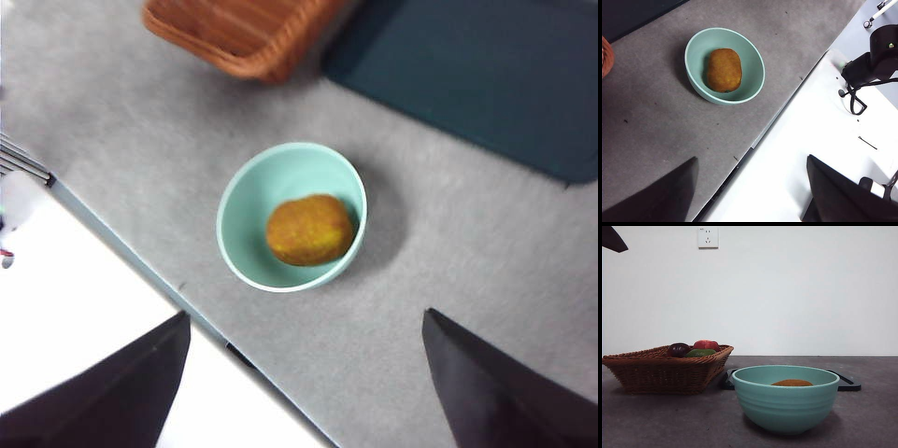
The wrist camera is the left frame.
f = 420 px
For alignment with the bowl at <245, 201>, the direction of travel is left.
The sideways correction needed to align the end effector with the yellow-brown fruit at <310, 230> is 0.003 m right.
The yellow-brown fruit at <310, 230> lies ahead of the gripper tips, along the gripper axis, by 0.191 m.
